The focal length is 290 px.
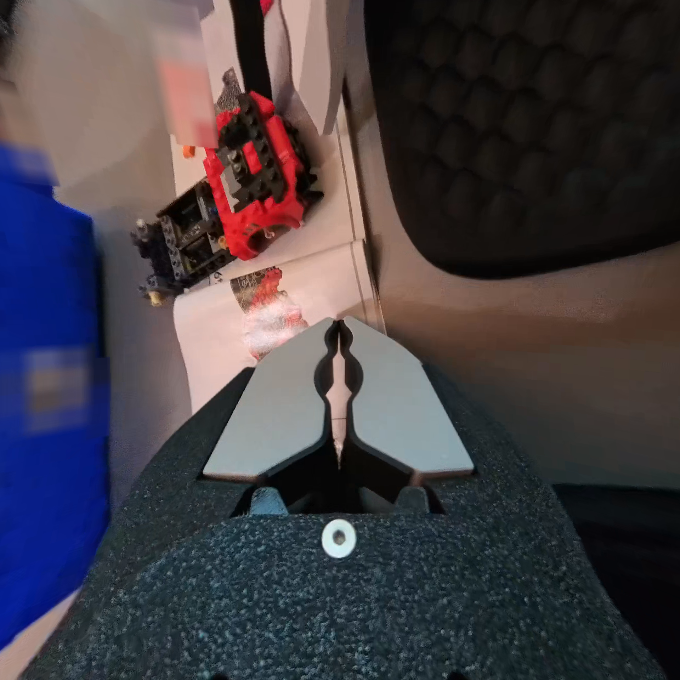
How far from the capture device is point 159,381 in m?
0.199

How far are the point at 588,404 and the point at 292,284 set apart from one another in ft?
0.467

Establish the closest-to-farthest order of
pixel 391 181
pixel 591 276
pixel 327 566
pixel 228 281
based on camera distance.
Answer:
pixel 327 566
pixel 591 276
pixel 391 181
pixel 228 281

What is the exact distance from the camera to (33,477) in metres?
0.173

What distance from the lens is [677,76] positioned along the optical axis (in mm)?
89

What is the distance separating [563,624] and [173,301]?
224 millimetres

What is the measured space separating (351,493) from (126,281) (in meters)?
0.220

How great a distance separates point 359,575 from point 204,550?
26 millimetres

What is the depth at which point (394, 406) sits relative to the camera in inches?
3.17

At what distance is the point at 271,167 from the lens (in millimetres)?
137

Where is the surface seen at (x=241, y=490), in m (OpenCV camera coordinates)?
(-0.021, 0.032, 0.061)

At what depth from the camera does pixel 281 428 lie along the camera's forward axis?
7.5cm

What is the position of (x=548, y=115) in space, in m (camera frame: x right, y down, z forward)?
(0.074, -0.080, 0.102)

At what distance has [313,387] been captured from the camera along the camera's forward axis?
0.087 metres

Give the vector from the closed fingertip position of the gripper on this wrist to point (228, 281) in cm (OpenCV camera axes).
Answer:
(-6.7, -2.6, 2.9)

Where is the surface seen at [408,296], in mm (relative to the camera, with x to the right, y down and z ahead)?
(33, -21, 137)

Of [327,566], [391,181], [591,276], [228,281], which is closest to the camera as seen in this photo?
[327,566]

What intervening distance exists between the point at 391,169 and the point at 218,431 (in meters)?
0.130

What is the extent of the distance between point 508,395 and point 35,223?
0.297 meters

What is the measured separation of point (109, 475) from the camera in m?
0.214

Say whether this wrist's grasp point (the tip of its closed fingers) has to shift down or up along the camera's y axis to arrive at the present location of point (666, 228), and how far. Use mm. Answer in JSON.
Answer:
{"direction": "up", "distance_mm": 27}

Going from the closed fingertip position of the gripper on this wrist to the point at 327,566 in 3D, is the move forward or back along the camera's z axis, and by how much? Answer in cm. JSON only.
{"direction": "back", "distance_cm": 9.8}

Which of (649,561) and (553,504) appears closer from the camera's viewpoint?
(553,504)

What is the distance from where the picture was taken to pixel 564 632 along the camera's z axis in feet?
0.130

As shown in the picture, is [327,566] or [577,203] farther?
[577,203]

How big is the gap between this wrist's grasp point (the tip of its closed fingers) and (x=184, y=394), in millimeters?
121

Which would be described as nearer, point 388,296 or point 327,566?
point 327,566
